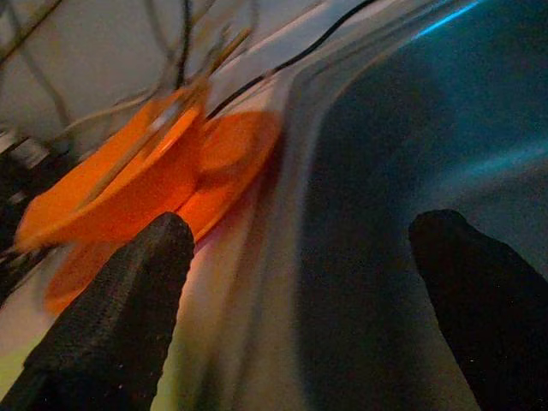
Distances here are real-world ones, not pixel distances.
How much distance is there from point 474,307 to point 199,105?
207mm

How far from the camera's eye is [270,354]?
0.444 feet

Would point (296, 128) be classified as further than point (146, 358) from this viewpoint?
Yes

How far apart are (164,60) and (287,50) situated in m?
0.146

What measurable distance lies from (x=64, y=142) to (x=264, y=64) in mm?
350

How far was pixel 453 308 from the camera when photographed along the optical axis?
0.265ft

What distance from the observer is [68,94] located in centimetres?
47.3

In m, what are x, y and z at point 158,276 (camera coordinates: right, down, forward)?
(-0.026, 0.016, 0.079)

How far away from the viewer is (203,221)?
8.75 inches

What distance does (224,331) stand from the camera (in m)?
0.155

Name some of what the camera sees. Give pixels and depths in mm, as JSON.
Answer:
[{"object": "orange plate", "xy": [227, 162], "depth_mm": 272}, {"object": "orange bowl", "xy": [121, 187], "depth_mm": 195}]

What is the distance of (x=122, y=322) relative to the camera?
6.3 cm

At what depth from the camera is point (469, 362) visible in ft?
0.244

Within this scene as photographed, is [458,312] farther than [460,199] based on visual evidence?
No

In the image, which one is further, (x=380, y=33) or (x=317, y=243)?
(x=380, y=33)

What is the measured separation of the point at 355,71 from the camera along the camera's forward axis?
0.274 metres

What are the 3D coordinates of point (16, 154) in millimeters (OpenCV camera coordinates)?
(-374, -78, 499)

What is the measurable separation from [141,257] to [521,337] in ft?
0.249
